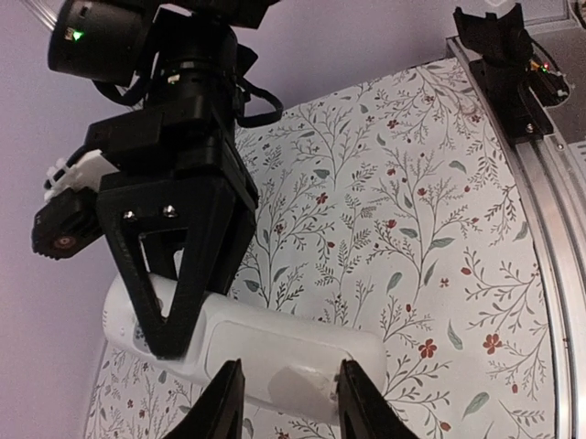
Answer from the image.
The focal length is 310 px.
Input: I'd like the distance from the camera to the surface at (411, 213). Give it in mm.
Output: 352 mm.
Input: Roughly how much farther back than the surface at (133, 88) is the surface at (387, 262), in mm?
Output: 165 mm.
Input: Estimate how far from the lens the surface at (449, 280) is. Give it in mm.
Output: 285 mm.
Input: How far away does the surface at (487, 143) sit from the point where this was shot, in mm?
Output: 342 mm.
Input: Depth estimate for the surface at (356, 52), please. Give it in mm.
Output: 564 mm.
